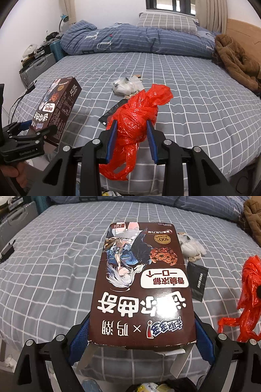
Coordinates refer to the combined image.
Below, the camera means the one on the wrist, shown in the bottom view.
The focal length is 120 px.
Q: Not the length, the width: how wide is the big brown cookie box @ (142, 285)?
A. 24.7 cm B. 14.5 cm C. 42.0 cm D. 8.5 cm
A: D. 8.5 cm
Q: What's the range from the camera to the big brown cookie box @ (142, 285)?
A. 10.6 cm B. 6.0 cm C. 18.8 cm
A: A. 10.6 cm
